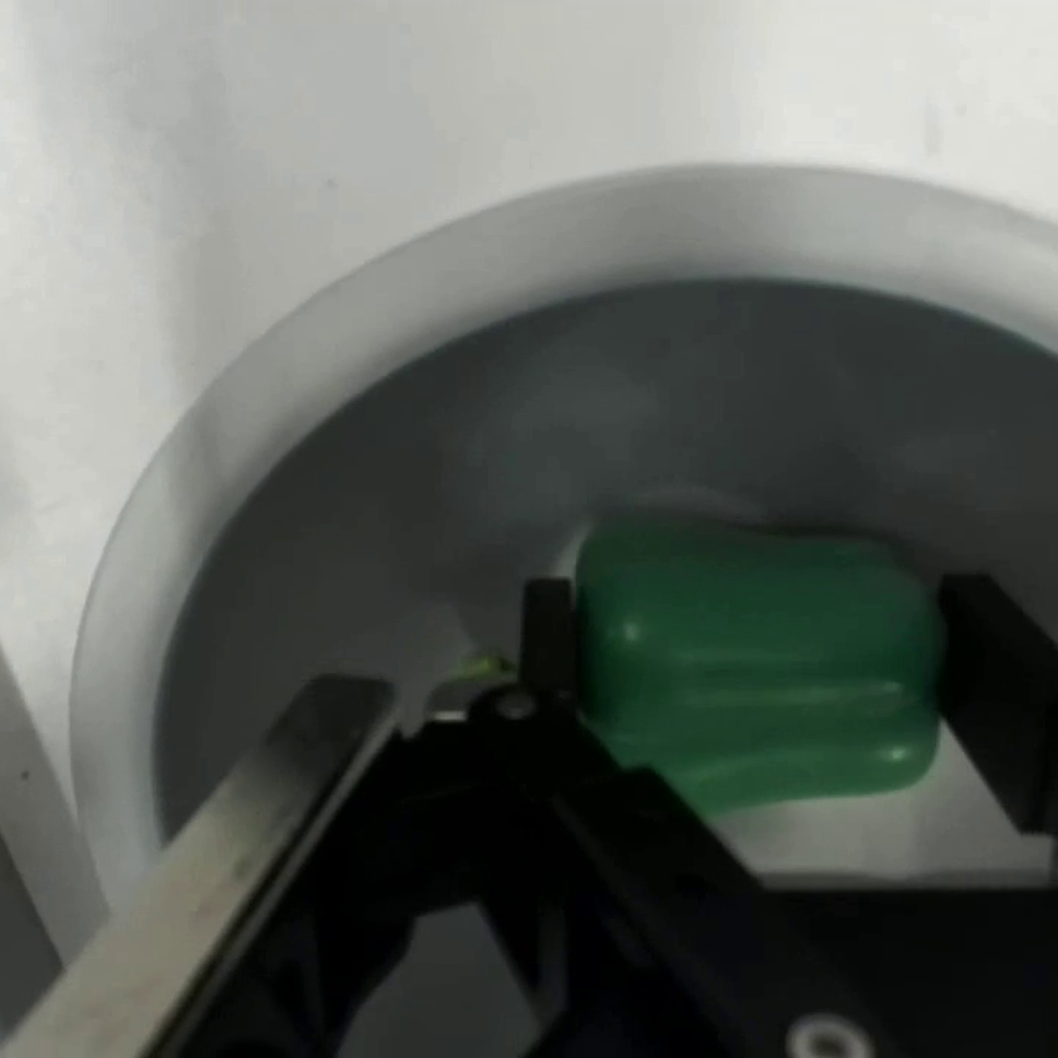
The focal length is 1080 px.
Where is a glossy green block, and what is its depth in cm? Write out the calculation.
Pixel: (758, 669)
Edges: (580, 661), (938, 682)
Apparent span = sqrt((938 - 580)**2 + (682 - 661)**2) = 359 px
Physical span ~ 4.4 cm
Depth = focal length * physical span / apparent span = 1080 * 4.4 / 359 = 13.2 cm
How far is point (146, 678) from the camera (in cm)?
12.9
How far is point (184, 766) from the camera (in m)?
0.14
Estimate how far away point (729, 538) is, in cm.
13.3
